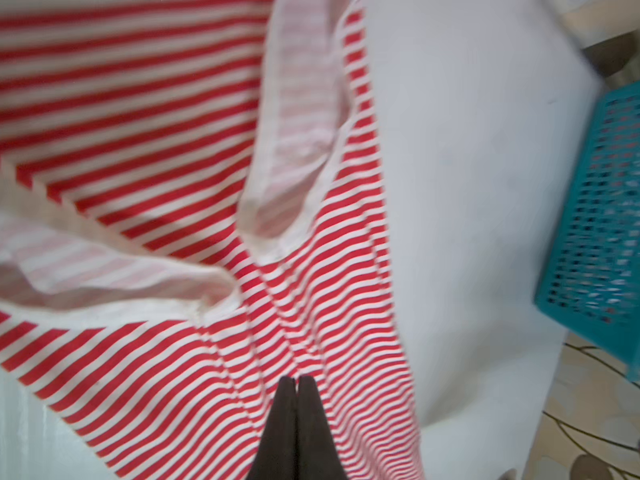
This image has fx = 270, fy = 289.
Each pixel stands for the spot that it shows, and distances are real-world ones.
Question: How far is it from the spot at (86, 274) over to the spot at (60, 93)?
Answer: around 73 millimeters

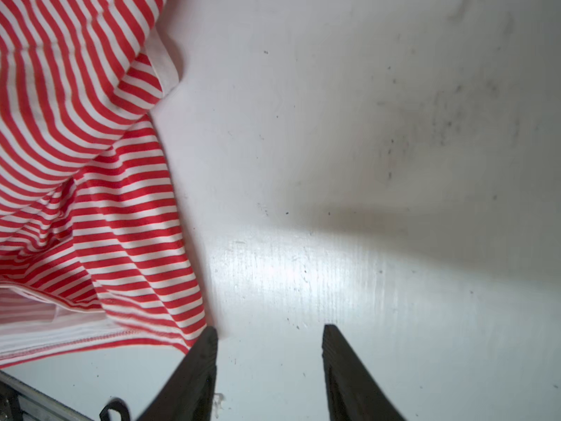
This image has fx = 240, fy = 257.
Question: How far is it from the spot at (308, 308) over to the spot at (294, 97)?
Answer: around 117 millimeters

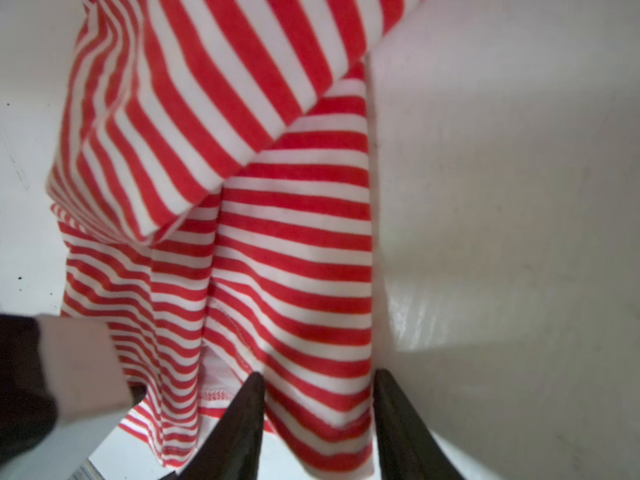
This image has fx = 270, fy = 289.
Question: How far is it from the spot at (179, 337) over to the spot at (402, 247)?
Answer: around 106 millimeters

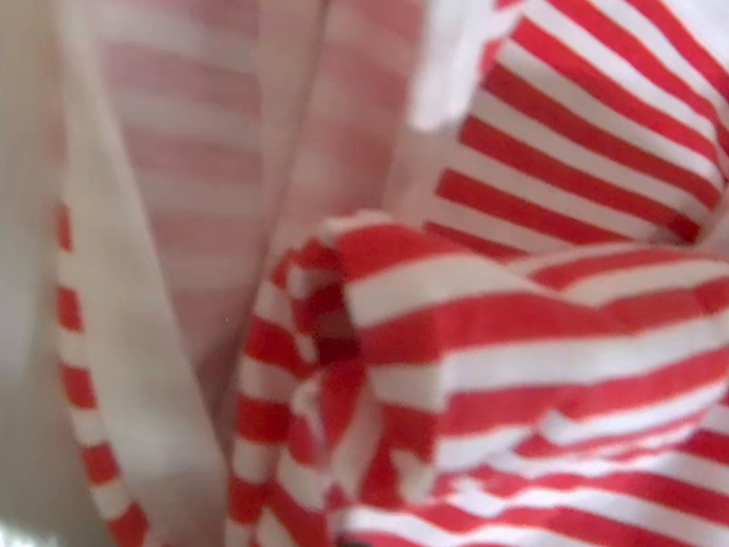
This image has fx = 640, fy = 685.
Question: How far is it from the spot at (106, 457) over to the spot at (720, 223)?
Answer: around 139 millimeters

